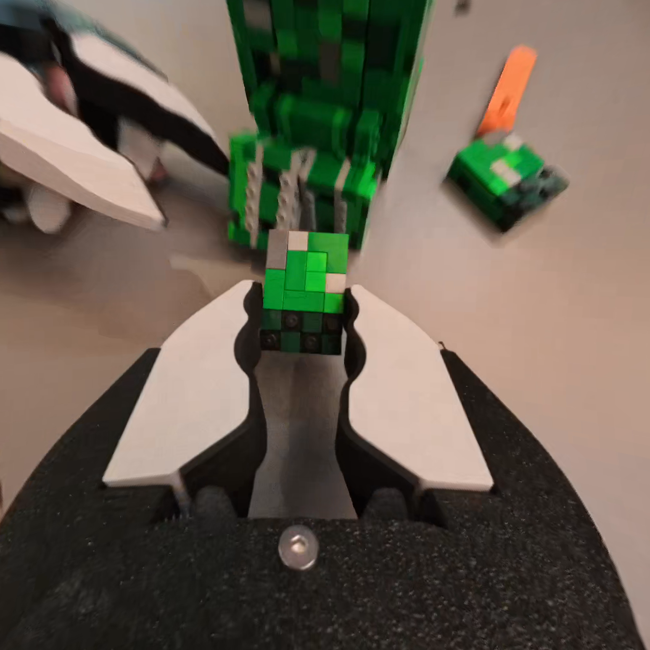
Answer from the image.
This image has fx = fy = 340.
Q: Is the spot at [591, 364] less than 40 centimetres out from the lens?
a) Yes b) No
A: a
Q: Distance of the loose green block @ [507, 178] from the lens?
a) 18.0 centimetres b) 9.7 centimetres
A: a
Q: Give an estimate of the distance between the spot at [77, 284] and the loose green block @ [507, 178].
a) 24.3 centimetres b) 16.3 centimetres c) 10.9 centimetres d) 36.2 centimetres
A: a
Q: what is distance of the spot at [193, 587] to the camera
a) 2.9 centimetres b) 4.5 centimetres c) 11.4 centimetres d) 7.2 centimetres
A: b
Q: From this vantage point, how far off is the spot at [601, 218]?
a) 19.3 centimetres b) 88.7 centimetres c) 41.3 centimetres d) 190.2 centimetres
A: a
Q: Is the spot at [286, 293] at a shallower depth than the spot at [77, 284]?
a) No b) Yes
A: b
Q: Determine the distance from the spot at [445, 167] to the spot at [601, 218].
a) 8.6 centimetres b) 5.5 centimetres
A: a
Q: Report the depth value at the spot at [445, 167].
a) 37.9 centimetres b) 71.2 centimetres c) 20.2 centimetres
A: c
